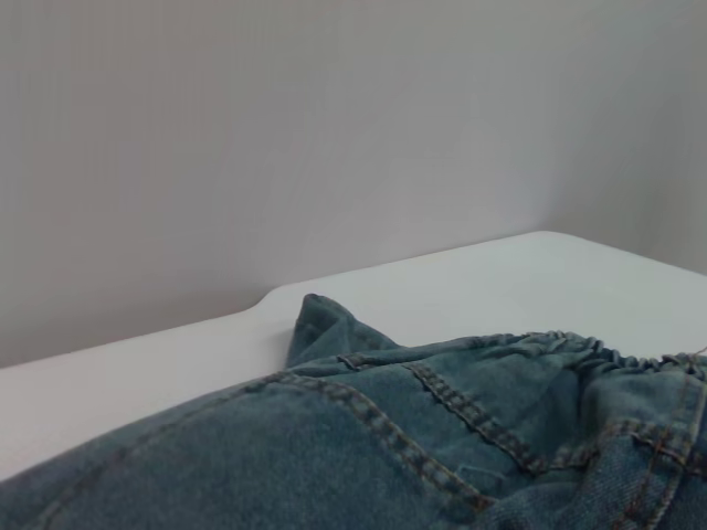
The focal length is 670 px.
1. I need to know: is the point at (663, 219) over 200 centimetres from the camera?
No.
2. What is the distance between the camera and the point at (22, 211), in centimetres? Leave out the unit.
34.3
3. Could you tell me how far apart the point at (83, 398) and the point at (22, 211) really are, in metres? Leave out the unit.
0.099
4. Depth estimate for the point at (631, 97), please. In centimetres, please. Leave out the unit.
74.6
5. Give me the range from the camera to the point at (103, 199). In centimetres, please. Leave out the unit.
37.7
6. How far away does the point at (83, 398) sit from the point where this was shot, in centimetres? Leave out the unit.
33.6
